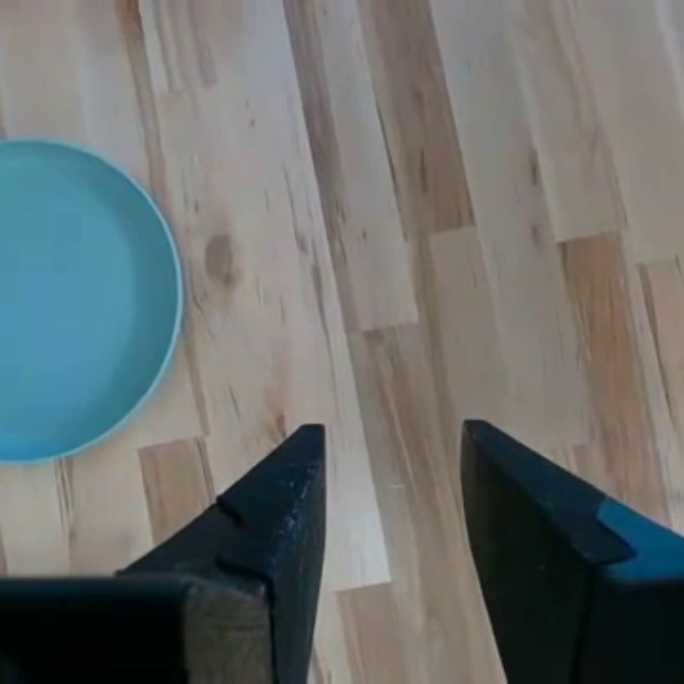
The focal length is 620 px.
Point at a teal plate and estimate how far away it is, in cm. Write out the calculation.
Pixel: (23, 295)
Edge pixels: (21, 141), (21, 460)
Apparent size = 460 − 141 = 319 px
Physical size ≈ 18.9 cm
Distance = focal length × physical size ÷ apparent size = 620 × 18.9 ÷ 319 = 36.7 cm
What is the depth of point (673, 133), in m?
0.37
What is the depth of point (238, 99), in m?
0.38
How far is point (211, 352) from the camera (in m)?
0.36
